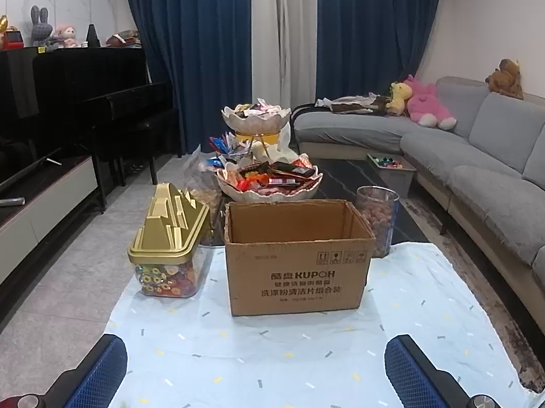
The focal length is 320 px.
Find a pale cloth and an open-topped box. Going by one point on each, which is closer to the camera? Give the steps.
Pale cloth: pixel (260, 391), depth ≈ 41.8 cm
Open-topped box: pixel (296, 253), depth ≈ 47.4 cm
Comparison: 41.8 < 47.4
Answer: pale cloth
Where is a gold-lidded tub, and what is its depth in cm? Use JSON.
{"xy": [167, 253], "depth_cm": 53.9}
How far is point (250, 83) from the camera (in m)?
2.514
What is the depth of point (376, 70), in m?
2.454
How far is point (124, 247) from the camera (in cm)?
153.8
